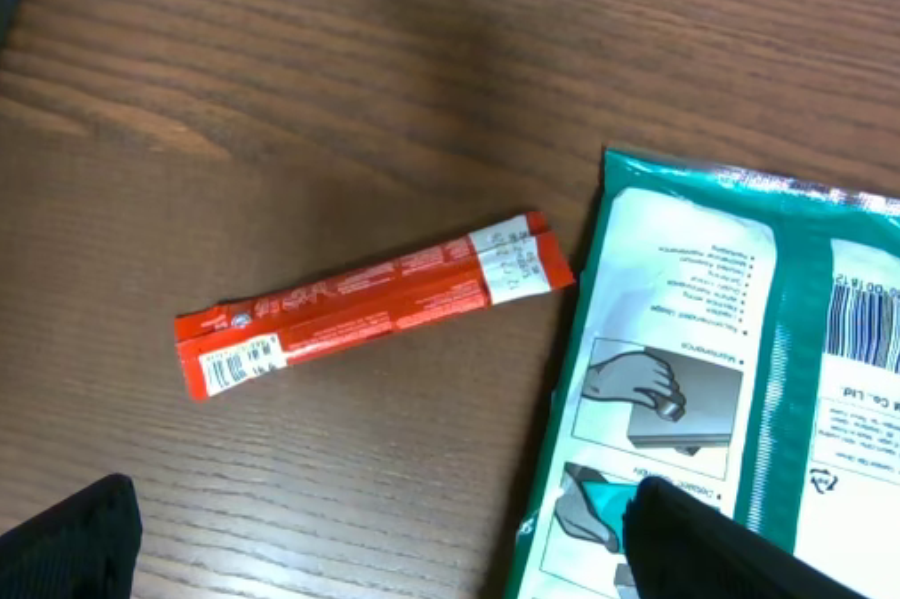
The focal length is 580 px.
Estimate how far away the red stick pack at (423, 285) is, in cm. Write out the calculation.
Real size ≈ 15.9 cm
Edge pixels: (180, 361), (559, 243)
Apparent size = √((559 − 180)² + (361 − 243)²) = 397 px
Distance from the camera = focal length × real size ÷ apparent size = 580 × 15.9 ÷ 397 = 23.2 cm
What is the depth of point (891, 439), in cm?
19.2
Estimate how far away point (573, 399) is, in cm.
21.0
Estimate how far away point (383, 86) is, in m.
0.25
